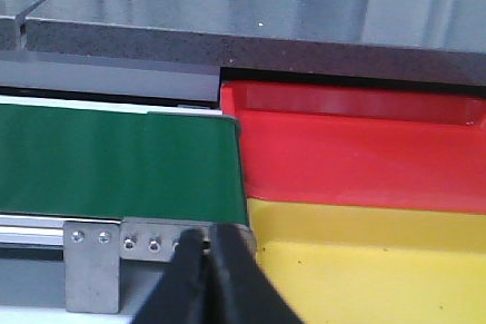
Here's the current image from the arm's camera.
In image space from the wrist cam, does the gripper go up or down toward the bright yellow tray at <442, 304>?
down
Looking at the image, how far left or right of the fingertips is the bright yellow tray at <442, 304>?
15.5 cm right
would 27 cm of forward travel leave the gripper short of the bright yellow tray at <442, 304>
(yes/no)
no
